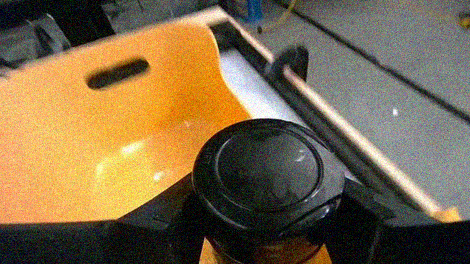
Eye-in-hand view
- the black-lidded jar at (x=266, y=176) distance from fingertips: 3.6 centimeters
